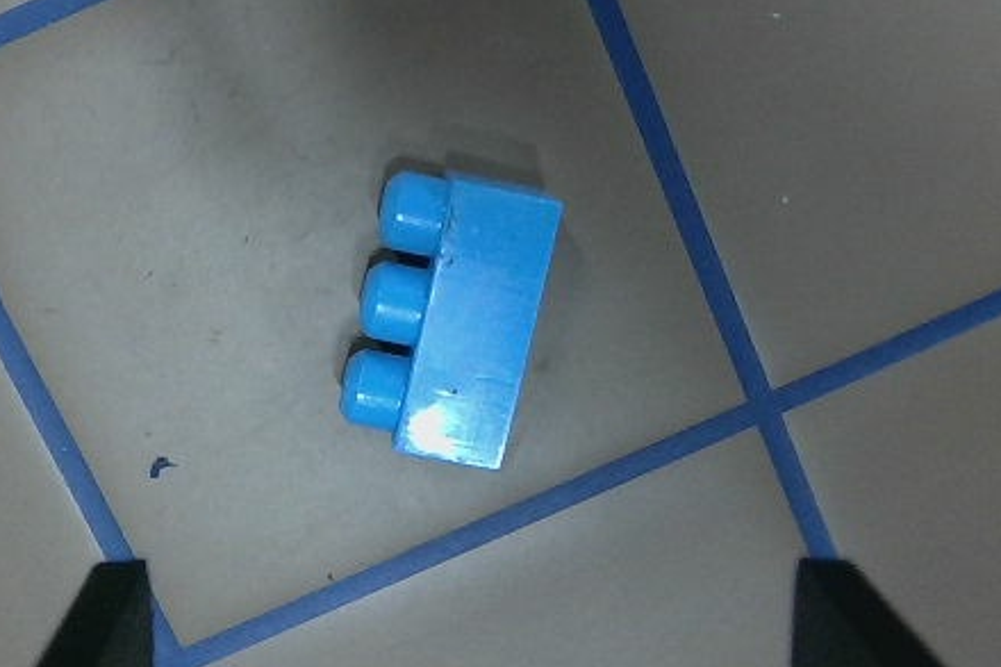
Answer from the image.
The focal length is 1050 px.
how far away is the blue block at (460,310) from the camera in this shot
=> Roughly 0.349 meters
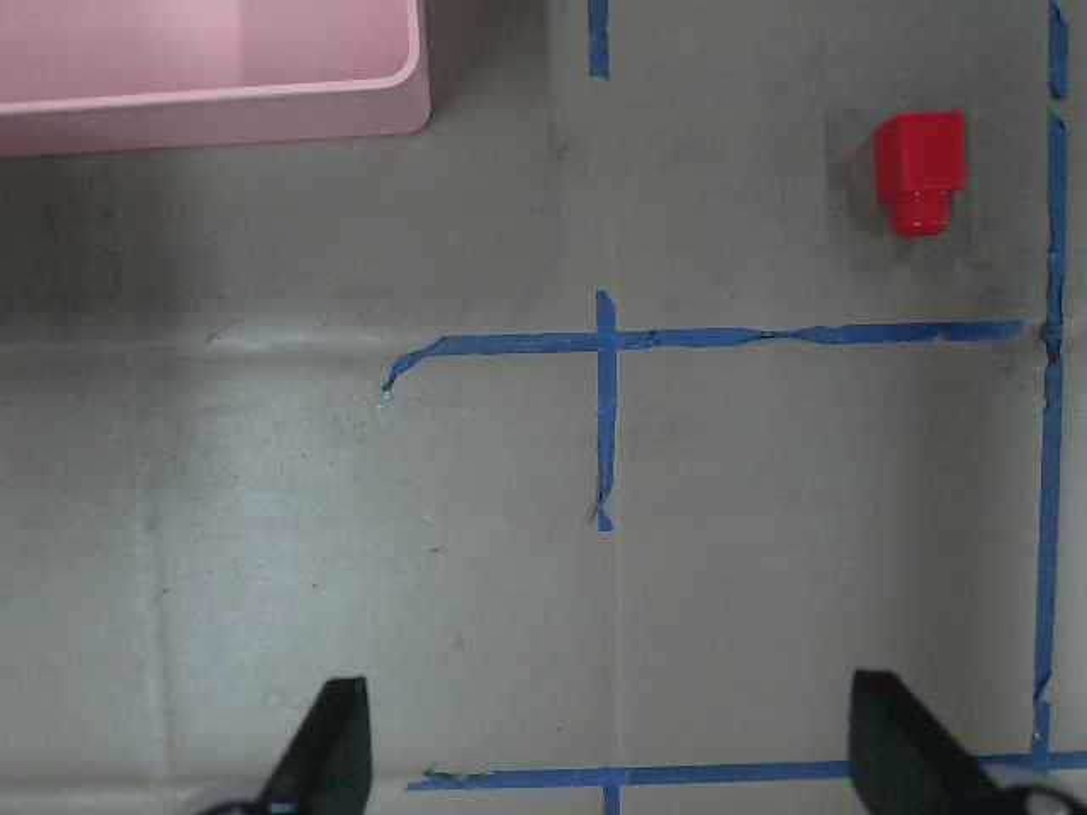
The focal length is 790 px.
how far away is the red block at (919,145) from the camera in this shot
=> Roughly 0.377 meters
